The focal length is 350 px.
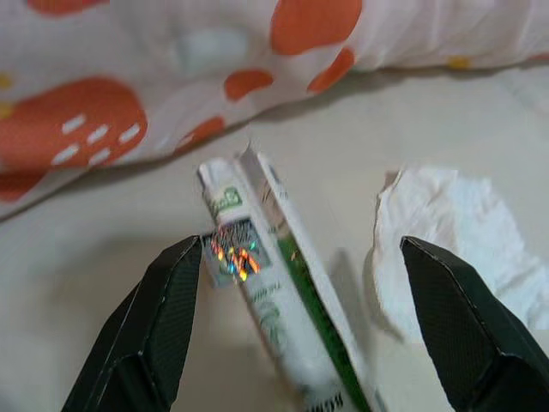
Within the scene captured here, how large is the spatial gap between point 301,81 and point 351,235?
0.244 feet

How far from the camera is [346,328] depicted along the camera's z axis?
0.128m

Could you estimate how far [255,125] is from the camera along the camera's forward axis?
0.618 feet

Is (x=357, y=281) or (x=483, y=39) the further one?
(x=483, y=39)

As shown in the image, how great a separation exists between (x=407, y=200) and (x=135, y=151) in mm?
134

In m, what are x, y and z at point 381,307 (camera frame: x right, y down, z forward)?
(0.045, 0.044, 0.148)

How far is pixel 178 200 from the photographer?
0.510 feet

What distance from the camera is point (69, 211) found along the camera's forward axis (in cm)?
14.2

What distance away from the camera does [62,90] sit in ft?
0.347

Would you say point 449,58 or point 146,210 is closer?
point 146,210

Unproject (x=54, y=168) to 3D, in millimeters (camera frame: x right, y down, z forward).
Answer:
(-79, -12, 125)

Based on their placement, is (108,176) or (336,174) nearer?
(108,176)

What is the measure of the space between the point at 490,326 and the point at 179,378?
0.226 ft

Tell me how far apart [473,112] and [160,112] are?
0.220 m

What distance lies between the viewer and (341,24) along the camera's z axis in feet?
0.444

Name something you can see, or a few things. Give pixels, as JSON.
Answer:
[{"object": "crumpled white tissue", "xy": [455, 249]}]

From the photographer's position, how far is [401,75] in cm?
24.8

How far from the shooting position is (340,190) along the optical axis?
7.09 inches
